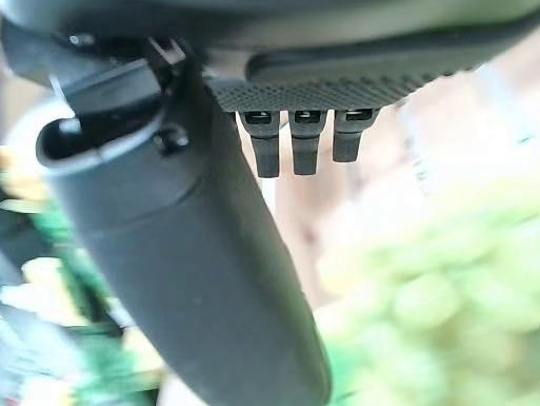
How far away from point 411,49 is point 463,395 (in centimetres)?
16.6

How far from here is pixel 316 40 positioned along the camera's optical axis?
0.052 meters

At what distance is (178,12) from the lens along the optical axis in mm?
46

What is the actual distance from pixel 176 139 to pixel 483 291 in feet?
0.510

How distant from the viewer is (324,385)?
99mm

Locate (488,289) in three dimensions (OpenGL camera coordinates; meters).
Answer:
(0.100, -0.039, -0.146)

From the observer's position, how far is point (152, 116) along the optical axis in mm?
54

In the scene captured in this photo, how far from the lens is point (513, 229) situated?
14.8cm

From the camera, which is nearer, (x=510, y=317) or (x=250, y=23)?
(x=250, y=23)

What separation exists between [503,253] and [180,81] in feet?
0.522

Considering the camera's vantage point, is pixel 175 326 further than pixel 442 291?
No

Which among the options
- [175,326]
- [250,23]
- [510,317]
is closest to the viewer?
[250,23]

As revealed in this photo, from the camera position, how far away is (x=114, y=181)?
0.055 meters

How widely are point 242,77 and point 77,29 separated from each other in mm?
28

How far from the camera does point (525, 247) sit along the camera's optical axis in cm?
14.2

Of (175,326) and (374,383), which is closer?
(175,326)

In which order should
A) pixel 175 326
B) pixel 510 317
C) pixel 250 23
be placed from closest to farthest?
pixel 250 23
pixel 175 326
pixel 510 317

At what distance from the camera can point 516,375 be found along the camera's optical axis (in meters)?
0.149

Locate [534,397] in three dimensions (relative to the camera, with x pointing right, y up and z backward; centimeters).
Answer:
(12.3, -9.0, -14.8)

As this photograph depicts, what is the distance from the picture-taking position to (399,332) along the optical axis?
152 millimetres

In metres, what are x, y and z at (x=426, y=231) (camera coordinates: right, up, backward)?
(0.080, -0.014, -0.163)
